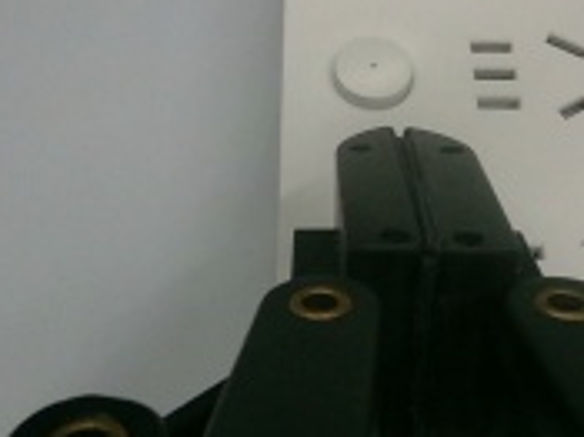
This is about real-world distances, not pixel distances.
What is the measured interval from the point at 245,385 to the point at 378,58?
0.08 meters

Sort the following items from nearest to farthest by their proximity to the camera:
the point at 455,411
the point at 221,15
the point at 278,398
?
the point at 278,398 → the point at 455,411 → the point at 221,15

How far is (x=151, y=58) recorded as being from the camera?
177mm

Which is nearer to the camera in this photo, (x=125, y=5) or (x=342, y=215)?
(x=342, y=215)

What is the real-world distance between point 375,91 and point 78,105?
77mm

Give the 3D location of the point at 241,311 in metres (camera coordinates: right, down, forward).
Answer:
(-0.010, 0.019, 0.146)

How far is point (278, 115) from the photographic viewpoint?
0.17m

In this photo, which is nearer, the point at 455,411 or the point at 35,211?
the point at 455,411

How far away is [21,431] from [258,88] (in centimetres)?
11.8

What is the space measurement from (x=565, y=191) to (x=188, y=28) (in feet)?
0.34

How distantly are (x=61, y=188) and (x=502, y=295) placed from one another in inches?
4.35

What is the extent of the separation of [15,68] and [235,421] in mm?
141

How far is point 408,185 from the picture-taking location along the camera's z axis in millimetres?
95

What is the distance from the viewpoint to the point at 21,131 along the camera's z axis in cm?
16.9

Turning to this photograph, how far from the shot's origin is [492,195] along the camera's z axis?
0.297 ft

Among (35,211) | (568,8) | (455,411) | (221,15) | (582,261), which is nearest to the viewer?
(455,411)

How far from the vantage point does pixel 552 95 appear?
129mm

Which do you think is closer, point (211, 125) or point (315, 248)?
point (315, 248)

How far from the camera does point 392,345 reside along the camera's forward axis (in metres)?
0.08

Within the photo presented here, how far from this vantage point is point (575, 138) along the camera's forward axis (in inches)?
4.90

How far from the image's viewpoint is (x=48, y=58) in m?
0.18

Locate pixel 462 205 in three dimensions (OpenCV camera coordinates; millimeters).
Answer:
(21, -2, 88)

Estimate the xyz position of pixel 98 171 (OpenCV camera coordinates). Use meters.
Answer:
(-0.042, -0.010, 0.163)
